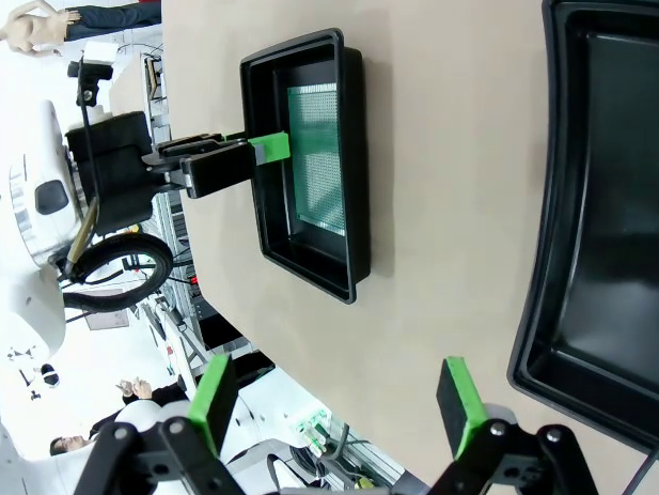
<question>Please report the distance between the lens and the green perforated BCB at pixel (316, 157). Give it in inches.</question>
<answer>The camera is 12.1 in from the green perforated BCB at pixel (316, 157).</answer>
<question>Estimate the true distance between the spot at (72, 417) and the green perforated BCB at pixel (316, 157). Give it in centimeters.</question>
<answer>That's roughly 285.8 cm.</answer>
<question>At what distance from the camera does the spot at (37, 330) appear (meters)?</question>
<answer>It's roughly 0.220 m from the lens.</answer>
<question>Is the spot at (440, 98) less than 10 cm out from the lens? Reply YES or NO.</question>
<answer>NO</answer>
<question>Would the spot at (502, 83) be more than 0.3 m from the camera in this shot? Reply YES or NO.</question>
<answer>NO</answer>
